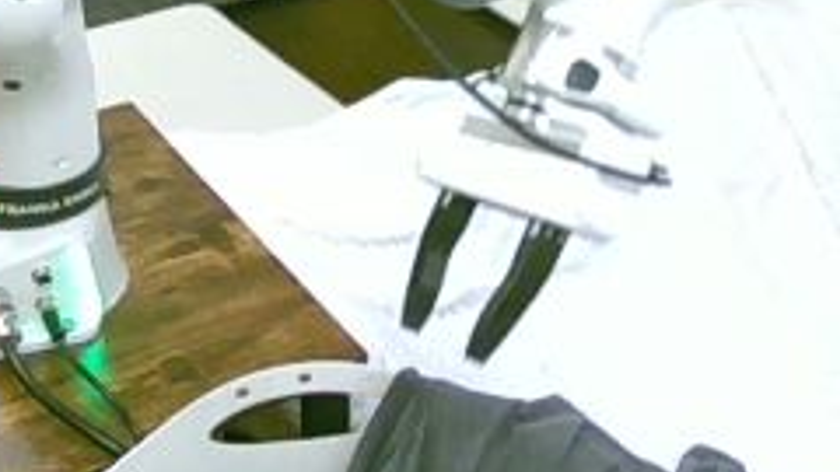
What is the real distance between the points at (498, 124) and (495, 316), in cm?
14.5
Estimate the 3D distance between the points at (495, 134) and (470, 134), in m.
0.03
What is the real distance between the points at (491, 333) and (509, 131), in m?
0.14
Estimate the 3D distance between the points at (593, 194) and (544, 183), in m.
0.05
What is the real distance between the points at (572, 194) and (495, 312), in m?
0.10
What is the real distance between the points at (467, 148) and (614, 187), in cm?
14.6
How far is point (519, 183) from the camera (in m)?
0.92
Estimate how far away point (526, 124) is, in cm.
95.1
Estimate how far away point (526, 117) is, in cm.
95.5
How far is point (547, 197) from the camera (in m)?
0.90
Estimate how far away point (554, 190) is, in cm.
89.5
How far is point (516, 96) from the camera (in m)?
0.95
